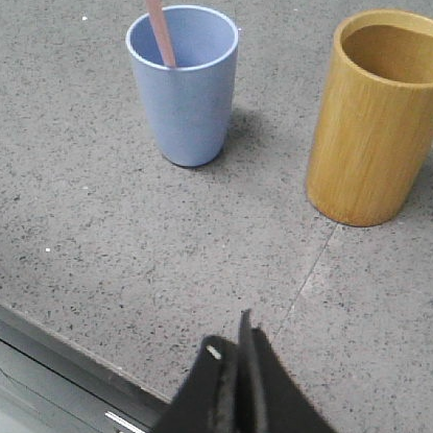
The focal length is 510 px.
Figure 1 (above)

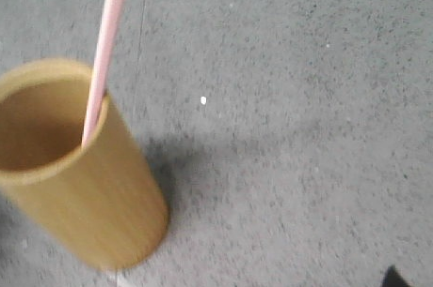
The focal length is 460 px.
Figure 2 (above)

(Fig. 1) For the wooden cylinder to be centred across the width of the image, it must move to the left.
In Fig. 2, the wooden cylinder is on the left.
